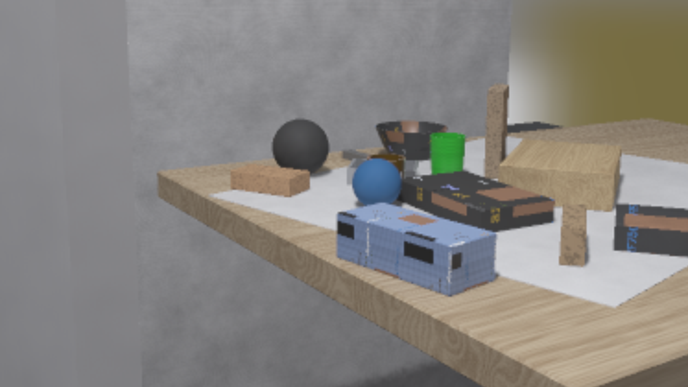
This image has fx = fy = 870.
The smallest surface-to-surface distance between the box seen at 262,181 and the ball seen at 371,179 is 6 centimeters.
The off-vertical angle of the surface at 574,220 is 89°.
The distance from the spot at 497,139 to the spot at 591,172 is 14 centimeters.
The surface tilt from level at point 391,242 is 90°.
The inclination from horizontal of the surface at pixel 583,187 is 90°.
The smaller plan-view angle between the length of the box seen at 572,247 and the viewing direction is 15°.
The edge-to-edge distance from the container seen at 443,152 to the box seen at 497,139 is 2 centimeters.
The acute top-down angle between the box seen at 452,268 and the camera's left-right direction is 48°.
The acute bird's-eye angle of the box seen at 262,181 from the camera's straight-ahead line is 62°.
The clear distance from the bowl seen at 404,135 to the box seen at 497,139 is 6 centimeters.
